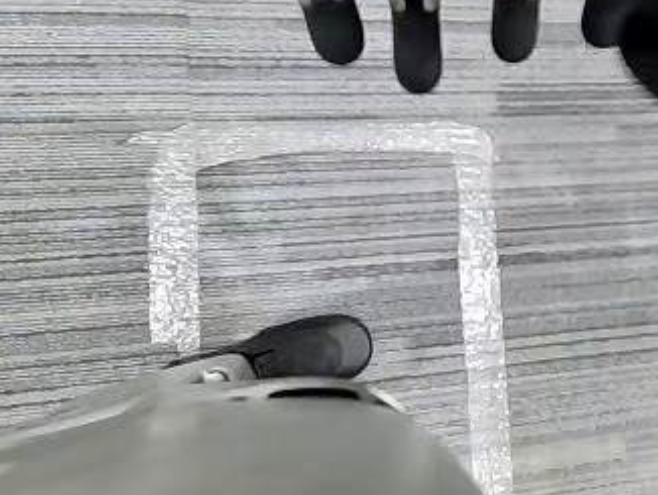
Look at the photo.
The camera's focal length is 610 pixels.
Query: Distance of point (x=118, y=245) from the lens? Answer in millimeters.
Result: 570 mm
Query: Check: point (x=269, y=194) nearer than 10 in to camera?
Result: no
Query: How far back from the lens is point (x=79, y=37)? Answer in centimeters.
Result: 56.8 cm
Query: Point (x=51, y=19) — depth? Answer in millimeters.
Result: 568 mm
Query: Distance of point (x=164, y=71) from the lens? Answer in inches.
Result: 22.3 in
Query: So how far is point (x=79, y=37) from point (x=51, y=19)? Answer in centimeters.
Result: 2.6 cm
